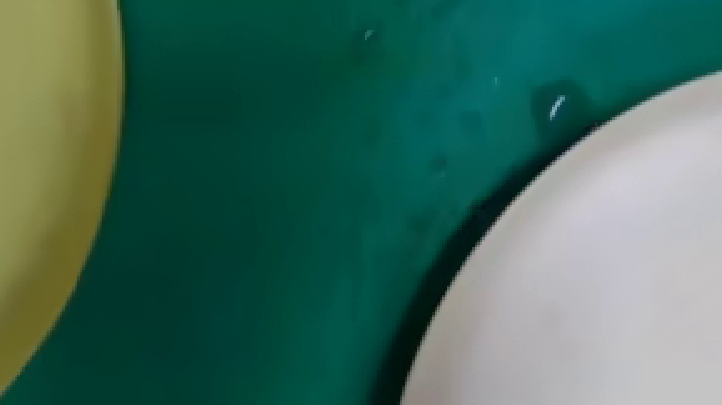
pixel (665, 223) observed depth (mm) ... 181
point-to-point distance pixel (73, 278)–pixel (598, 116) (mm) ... 119
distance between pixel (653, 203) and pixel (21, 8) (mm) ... 141
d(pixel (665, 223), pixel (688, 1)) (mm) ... 52
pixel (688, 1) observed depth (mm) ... 180
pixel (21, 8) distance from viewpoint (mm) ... 174
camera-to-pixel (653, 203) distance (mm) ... 180
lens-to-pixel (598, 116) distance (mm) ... 182
